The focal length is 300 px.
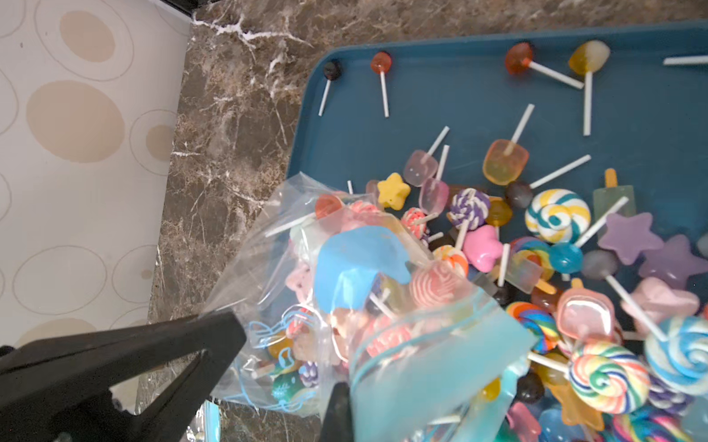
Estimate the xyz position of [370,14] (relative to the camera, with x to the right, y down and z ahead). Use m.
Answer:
(0.013, -0.157, 0.246)

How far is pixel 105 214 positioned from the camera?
47.8 centimetres

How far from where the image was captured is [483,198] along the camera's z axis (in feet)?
0.55

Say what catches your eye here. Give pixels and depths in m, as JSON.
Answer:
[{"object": "candies", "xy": [557, 214], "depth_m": 0.149}]

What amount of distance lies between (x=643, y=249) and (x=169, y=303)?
0.52 meters

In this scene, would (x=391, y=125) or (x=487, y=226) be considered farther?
(x=391, y=125)

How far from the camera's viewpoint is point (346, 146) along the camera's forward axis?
0.25 metres

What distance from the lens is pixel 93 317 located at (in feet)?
1.63

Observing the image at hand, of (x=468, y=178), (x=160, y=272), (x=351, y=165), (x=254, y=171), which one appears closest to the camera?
(x=468, y=178)

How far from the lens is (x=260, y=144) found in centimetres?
32.9

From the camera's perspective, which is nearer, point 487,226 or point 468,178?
point 487,226

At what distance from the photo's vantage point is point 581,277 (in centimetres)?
15.2

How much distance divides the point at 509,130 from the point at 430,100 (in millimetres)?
56

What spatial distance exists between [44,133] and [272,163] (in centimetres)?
35.0

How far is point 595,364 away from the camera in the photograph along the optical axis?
0.12 m

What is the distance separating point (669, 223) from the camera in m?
0.13

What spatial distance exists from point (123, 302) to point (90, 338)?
514 millimetres

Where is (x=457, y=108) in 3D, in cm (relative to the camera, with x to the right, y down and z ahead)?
(6.6, -6.7, 19.3)
